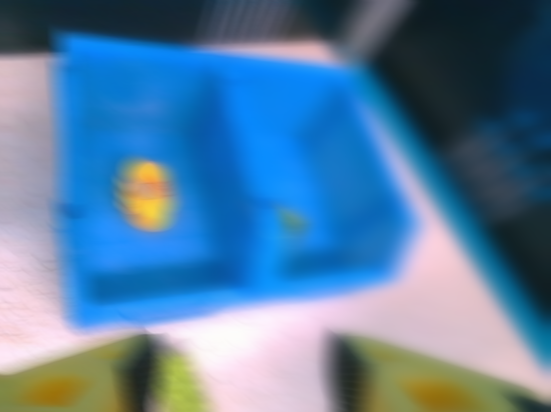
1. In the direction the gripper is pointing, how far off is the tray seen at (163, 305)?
16.8 centimetres
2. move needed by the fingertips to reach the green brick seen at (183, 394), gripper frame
left: 5.0 centimetres; down: 20.0 centimetres; forward: 14.0 centimetres
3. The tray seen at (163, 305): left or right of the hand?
left
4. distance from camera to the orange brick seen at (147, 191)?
36.6 centimetres
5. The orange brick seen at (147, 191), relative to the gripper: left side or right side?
left
